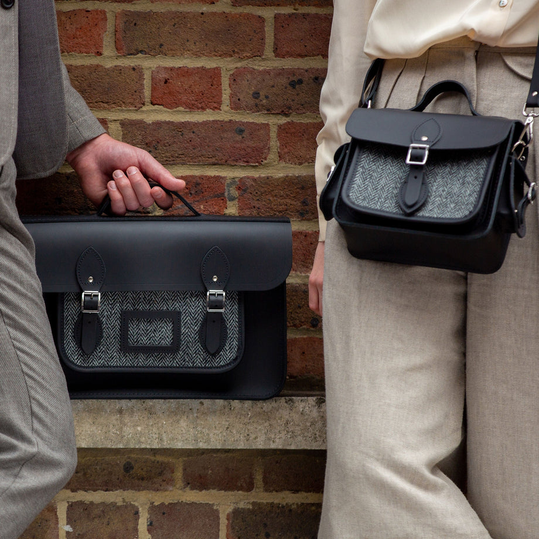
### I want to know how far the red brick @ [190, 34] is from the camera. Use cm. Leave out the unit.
139.8

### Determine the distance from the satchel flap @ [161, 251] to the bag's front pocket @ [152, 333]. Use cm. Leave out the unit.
10.9

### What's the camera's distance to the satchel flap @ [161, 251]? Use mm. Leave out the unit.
1231

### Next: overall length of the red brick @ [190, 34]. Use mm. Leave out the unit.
224

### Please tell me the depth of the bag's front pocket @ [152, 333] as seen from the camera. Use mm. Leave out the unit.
1234

